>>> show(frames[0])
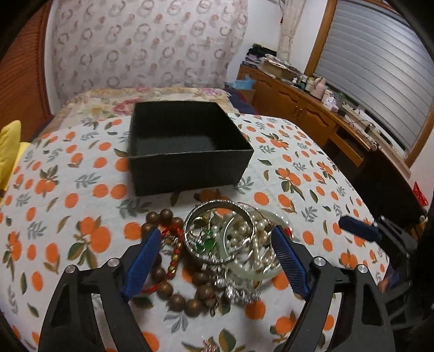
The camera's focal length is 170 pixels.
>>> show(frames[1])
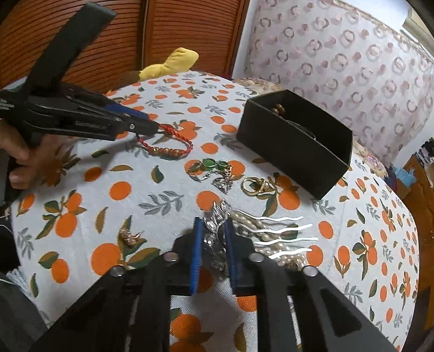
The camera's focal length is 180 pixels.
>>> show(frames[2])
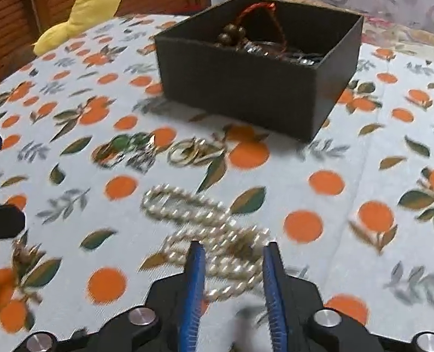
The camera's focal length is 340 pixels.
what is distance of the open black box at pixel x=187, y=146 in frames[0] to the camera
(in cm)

24.1 centimeters.

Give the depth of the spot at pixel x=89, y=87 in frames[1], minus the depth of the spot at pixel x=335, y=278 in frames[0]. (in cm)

49.1 centimeters.

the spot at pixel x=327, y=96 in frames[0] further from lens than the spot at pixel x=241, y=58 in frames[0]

Nope.

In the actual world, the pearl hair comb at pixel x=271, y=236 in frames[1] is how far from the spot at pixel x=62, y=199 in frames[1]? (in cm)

19.7 centimeters.

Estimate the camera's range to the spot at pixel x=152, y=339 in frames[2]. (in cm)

7.4 centimeters.

